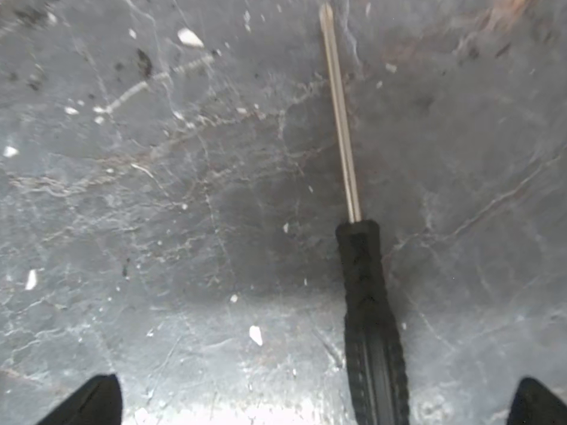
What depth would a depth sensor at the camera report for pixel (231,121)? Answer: I'd estimate 14.8 cm.
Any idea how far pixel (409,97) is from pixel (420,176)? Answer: It comes to 2.7 cm.
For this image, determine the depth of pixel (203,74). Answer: Roughly 14.7 cm from the viewpoint.
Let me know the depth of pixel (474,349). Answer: Roughly 14.7 cm from the viewpoint.
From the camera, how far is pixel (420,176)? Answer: 14.2 cm from the camera.
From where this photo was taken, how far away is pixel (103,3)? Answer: Maybe 14.9 cm.
